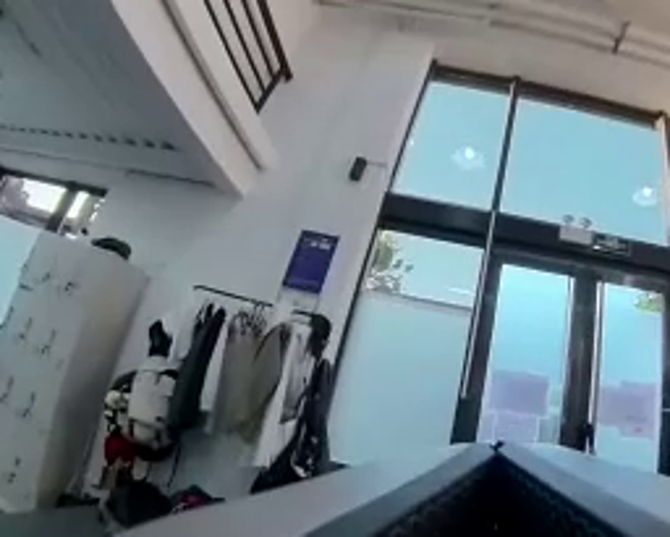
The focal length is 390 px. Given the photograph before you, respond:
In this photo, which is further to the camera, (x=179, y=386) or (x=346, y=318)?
(x=346, y=318)

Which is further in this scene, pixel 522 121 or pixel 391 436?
pixel 522 121

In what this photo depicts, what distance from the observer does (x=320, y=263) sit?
2.984 metres

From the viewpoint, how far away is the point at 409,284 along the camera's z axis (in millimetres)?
3166

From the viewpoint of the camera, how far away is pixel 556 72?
3.487 metres

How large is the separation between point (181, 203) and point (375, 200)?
5.320 feet

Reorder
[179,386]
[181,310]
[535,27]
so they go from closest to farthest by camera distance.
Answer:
1. [179,386]
2. [181,310]
3. [535,27]

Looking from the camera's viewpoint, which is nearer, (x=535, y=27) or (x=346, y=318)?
(x=346, y=318)

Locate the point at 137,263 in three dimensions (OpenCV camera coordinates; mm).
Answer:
(-1591, -34, 3320)

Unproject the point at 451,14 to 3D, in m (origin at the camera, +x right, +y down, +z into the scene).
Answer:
(1.020, -2.637, 3.560)

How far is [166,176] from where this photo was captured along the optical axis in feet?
11.837

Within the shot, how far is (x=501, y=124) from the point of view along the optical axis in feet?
11.785

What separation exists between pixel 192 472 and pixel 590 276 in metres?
3.288

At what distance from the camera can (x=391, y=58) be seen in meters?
3.757

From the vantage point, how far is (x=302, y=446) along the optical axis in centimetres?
233.7

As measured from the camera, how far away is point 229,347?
2.562m

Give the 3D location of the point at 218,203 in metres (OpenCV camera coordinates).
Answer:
(-0.954, -0.517, 3.381)

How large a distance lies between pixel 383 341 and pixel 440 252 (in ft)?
2.846

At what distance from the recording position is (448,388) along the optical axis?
278.6 cm

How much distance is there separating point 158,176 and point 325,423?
8.407 ft

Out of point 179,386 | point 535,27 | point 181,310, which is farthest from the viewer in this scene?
point 535,27

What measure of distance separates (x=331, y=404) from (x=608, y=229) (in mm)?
2790

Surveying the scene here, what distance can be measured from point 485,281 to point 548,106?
221.4 cm
